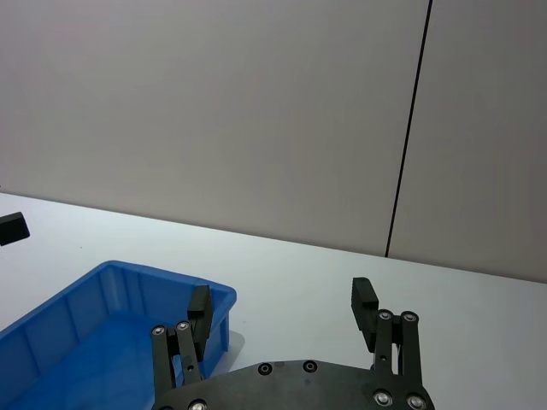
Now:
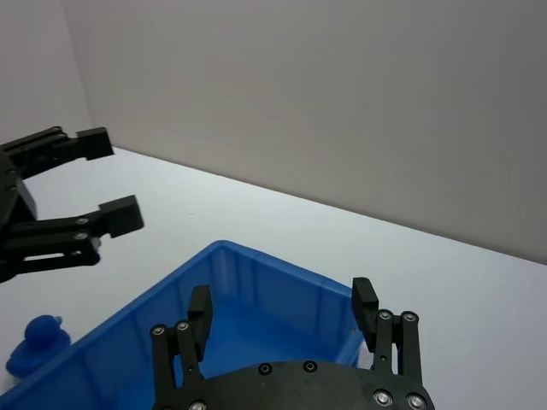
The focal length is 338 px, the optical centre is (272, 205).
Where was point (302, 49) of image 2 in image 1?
[178, 100]
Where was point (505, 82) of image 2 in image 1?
[325, 125]
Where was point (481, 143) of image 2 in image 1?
[318, 170]
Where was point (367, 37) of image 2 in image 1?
[228, 92]
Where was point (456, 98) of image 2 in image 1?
[297, 137]
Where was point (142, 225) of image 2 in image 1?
[28, 235]
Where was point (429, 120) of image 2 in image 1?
[281, 153]
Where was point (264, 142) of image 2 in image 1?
[153, 178]
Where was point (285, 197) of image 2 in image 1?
[176, 226]
